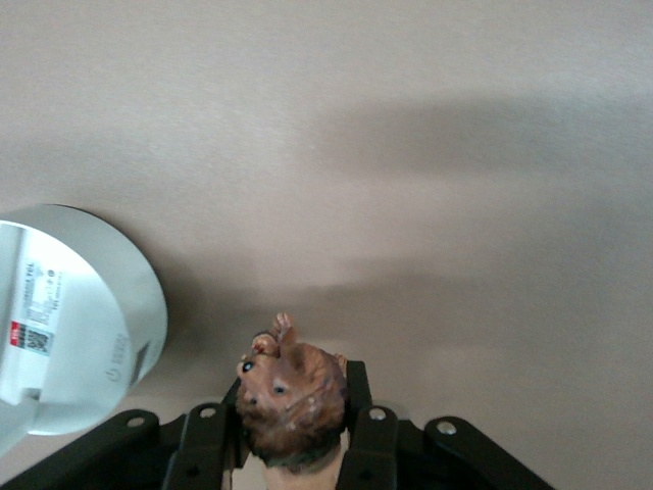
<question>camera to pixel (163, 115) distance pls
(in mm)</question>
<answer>About 194mm from the camera.</answer>
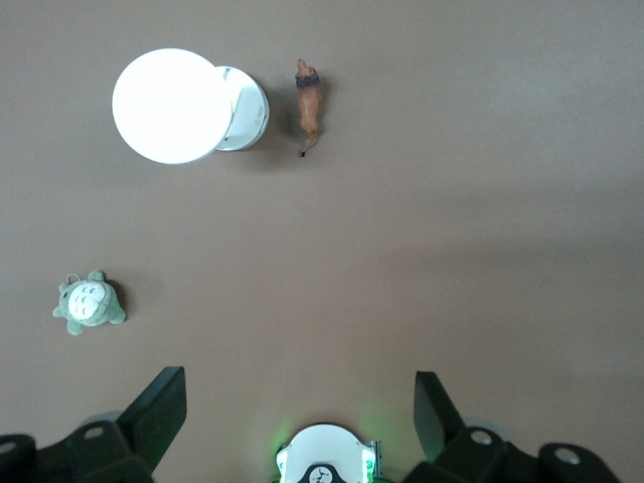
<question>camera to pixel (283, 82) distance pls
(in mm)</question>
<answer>About 588mm from the camera.</answer>
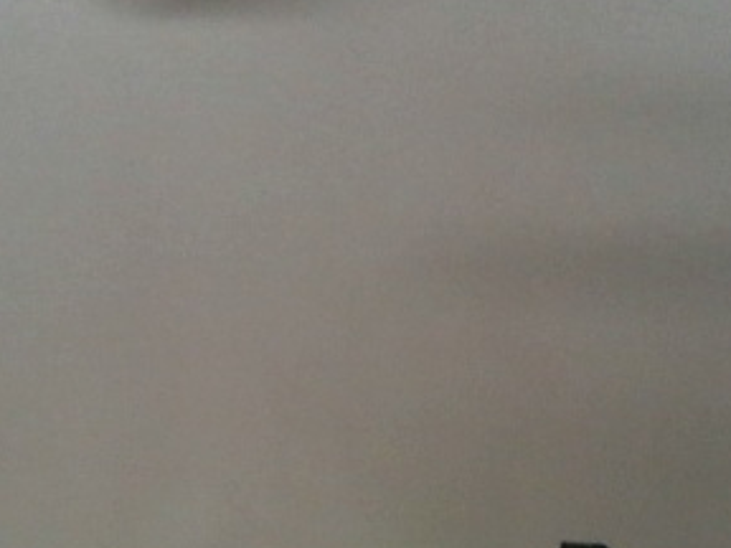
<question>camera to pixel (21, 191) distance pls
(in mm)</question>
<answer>About 631mm from the camera.</answer>
